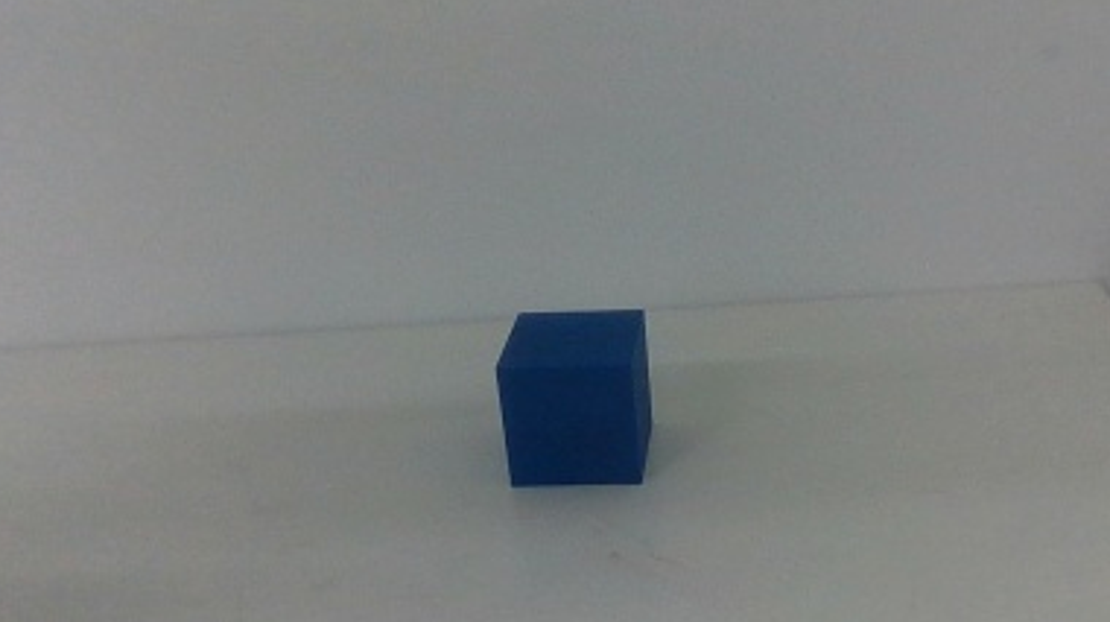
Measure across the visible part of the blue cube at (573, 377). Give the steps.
Real size ~ 6.7 cm
Edge pixels: (571, 315), (577, 484)
Size in the image = sqrt((577 - 571)**2 + (484 - 315)**2) = 169 px
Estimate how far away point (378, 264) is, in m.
0.652
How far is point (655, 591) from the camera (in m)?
0.431
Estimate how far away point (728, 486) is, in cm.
49.2
